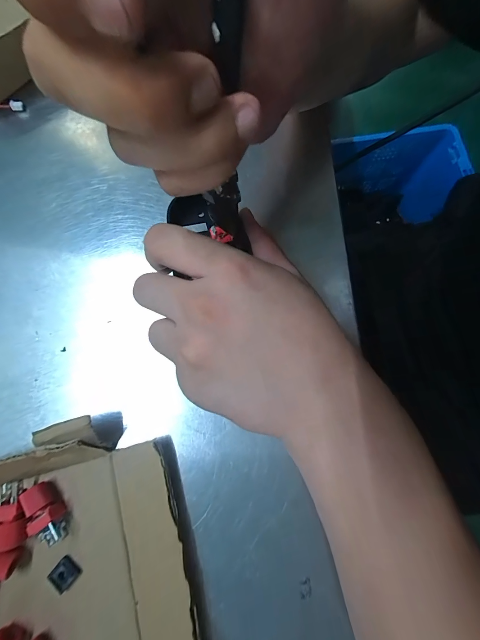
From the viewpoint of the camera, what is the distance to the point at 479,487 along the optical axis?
0.286m

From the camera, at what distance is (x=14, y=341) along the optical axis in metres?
0.202

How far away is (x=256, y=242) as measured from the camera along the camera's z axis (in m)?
0.178

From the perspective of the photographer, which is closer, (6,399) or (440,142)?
(6,399)

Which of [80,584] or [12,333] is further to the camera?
[12,333]

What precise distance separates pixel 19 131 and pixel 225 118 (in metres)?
0.257

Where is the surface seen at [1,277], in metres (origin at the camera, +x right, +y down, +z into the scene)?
(-0.180, -0.032, 0.214)

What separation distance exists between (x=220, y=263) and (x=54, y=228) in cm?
16.5

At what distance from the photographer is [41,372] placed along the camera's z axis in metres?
0.196

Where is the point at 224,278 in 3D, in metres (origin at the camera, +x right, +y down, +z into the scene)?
(-0.007, -0.019, 0.132)

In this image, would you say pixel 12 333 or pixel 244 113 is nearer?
pixel 244 113

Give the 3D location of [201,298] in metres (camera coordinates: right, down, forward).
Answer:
(-0.018, -0.010, 0.131)

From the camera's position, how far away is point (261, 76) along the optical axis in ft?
0.393

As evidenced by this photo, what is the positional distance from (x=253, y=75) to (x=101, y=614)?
0.941 feet

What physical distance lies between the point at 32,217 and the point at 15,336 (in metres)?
0.096

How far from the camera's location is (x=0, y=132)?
246mm

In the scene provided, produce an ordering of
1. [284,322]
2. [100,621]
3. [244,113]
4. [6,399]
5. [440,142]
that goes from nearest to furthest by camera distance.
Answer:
[244,113] < [284,322] < [100,621] < [6,399] < [440,142]

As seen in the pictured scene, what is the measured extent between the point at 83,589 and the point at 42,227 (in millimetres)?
243

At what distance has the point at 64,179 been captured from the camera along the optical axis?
230 millimetres

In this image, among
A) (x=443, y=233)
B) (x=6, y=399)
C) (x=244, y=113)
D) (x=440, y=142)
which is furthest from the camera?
(x=440, y=142)

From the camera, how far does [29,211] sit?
0.226m

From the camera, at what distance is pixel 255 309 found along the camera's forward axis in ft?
0.428

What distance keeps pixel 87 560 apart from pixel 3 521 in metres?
0.052
